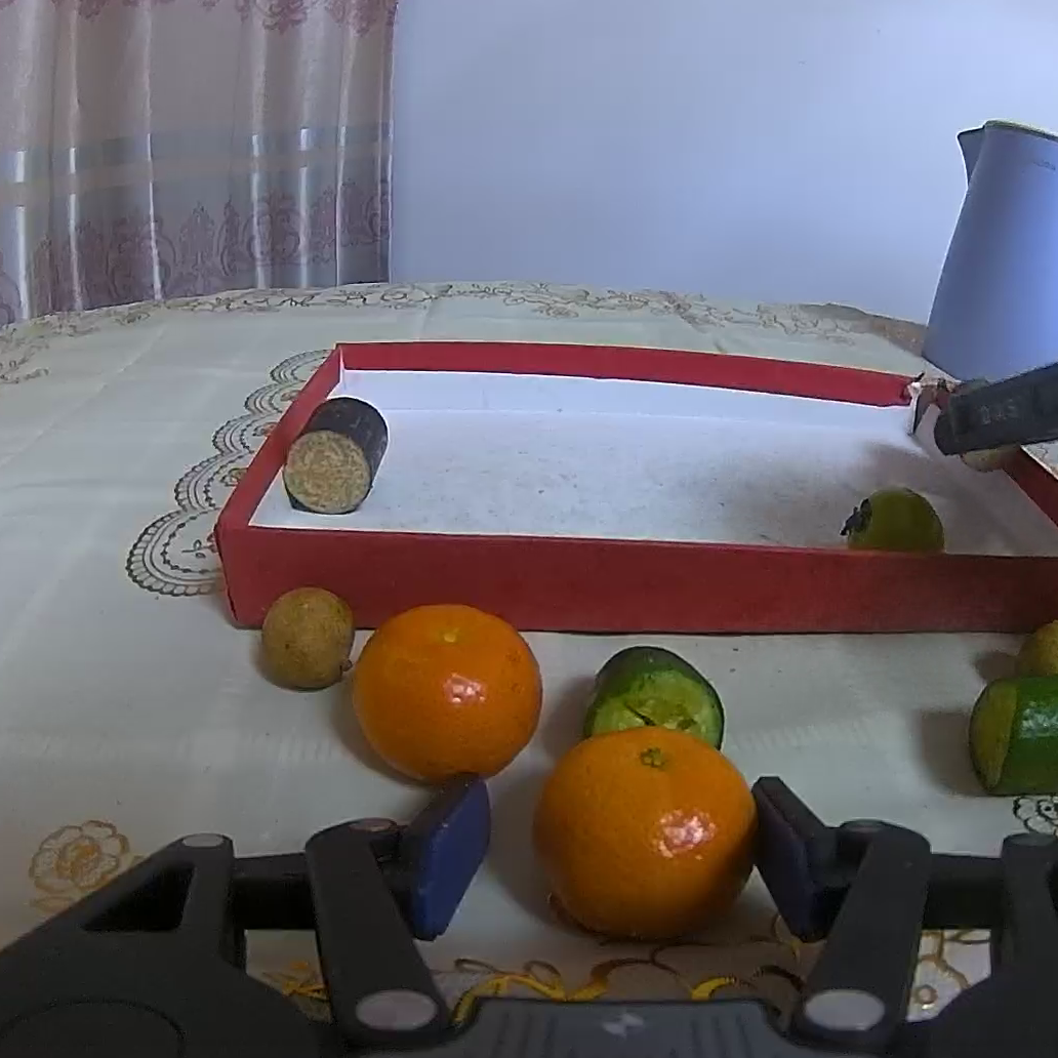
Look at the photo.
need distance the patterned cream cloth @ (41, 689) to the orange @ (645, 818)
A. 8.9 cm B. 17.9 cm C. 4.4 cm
B
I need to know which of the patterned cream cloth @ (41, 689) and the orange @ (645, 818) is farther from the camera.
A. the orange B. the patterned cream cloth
B
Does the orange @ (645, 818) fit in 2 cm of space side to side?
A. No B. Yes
A
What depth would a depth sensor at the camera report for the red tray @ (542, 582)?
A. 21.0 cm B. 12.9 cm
A
